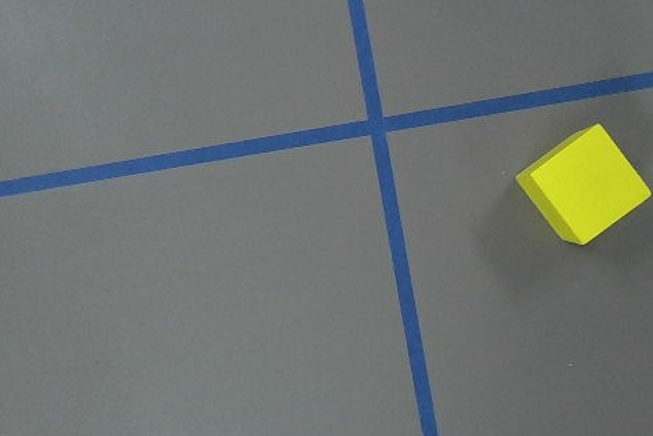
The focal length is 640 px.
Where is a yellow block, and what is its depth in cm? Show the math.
Pixel: (584, 184)
Edge pixels: (555, 147), (612, 225)
Size in the image = sqrt((612 - 555)**2 + (225 - 147)**2) = 97 px
Actual size ~ 5.6 cm
Distance from the camera = focal length * actual size / size in the image = 640 * 5.6 / 97 = 36.9 cm
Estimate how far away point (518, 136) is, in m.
0.421
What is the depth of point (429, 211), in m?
0.421
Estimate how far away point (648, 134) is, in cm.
41.9
